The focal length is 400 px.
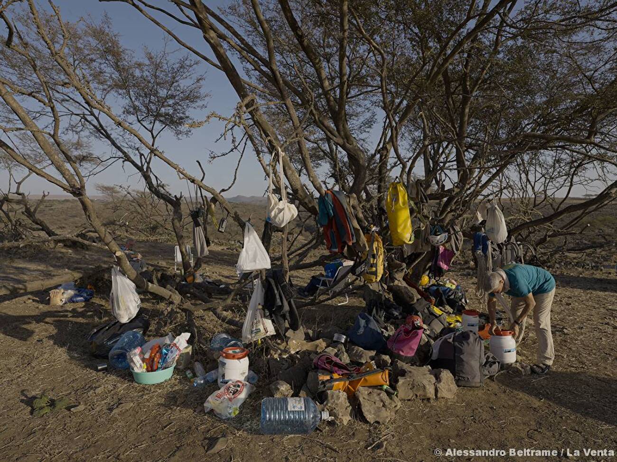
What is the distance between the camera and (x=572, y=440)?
9.41 feet

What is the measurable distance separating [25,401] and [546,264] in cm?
991

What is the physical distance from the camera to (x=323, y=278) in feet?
21.2

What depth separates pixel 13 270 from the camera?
26.7ft

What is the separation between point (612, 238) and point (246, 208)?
21567 millimetres

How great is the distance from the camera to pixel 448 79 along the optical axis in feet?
20.5

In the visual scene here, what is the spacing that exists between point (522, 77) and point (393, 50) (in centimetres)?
227

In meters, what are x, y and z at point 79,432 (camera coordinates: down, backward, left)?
(1.56, -3.06, 1.77)

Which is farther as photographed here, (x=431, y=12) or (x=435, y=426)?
(x=431, y=12)

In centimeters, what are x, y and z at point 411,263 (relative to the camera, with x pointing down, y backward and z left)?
(48, -585, -152)

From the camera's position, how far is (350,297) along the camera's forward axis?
663cm

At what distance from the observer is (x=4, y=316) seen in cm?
552

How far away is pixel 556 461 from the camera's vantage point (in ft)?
8.75

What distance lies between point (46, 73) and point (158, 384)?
24.1 feet

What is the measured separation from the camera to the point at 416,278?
20.0 feet

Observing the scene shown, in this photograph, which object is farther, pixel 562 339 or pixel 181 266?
pixel 181 266

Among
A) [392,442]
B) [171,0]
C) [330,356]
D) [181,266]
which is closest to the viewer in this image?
[392,442]

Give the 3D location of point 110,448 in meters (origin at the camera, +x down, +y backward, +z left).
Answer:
(1.58, -2.88, 1.44)

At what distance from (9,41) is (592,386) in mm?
6506

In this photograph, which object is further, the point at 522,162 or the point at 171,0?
the point at 522,162

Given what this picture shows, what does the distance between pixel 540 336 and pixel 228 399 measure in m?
3.13

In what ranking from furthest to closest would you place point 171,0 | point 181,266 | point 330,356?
1. point 181,266
2. point 171,0
3. point 330,356

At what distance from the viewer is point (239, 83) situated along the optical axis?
15.0ft
